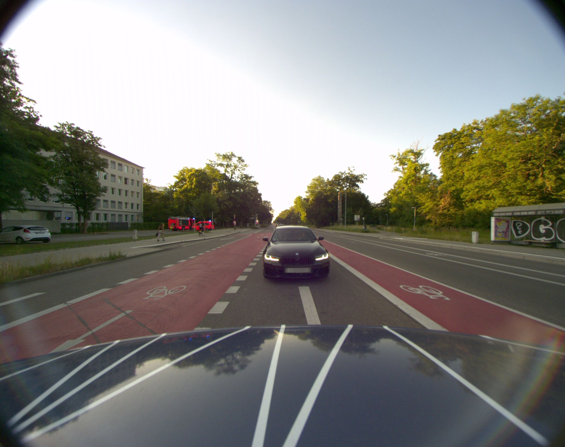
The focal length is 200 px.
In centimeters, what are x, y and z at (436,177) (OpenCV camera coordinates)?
(3927, -1246, 5102)

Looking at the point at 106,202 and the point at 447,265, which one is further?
the point at 106,202

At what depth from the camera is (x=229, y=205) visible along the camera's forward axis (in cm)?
5136

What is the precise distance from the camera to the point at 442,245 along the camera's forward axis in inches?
584

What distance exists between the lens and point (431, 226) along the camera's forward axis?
31.2 m

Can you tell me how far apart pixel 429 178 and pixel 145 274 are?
64.3 m

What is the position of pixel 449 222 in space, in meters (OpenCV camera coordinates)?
(24.84, -0.45, 29.69)

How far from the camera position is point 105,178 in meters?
49.4

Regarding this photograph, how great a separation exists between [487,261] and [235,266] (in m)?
11.9

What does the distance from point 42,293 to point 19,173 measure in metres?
14.7

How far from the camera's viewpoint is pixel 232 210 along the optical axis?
55242mm

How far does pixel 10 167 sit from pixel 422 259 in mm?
26879

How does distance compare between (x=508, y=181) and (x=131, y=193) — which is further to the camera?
(x=131, y=193)

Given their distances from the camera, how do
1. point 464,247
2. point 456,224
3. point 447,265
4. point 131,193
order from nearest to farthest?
point 447,265
point 464,247
point 456,224
point 131,193

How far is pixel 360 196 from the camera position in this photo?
208 ft

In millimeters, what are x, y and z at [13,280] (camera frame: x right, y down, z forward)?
(-7710, 1562, 5659)

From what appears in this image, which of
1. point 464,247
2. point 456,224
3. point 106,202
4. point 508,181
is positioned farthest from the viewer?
point 106,202

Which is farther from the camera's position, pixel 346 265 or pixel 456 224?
pixel 456 224

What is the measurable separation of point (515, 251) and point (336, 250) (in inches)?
436

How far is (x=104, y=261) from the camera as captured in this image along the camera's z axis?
8.80 metres

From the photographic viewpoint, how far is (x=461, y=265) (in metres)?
8.35

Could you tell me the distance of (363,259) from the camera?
935 centimetres

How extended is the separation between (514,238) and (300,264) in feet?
66.9
